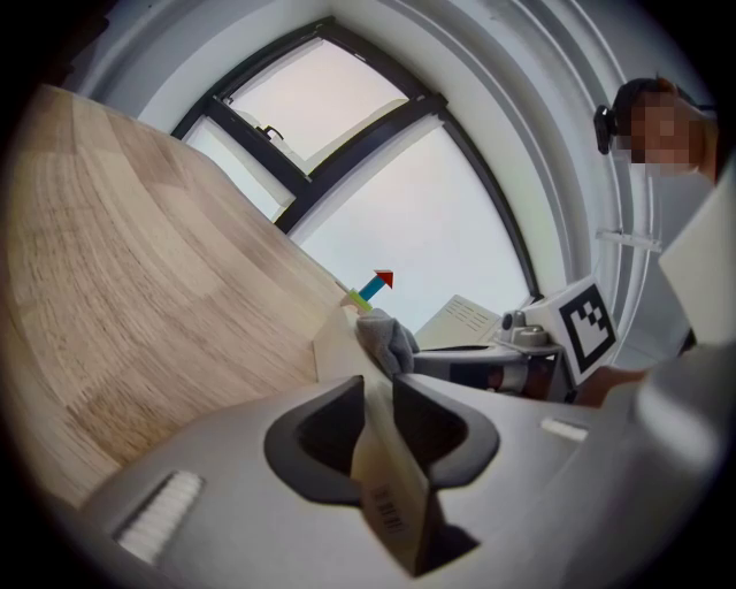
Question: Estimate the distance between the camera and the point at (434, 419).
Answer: 0.070m.

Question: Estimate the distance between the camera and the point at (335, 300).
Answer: 0.379m.

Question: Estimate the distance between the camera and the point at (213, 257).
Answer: 0.144m.

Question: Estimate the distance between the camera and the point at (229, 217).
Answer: 0.233m.

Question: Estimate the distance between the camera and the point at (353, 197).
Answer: 0.784m.

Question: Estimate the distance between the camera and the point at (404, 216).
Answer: 0.852m.

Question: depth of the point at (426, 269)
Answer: 0.955m.

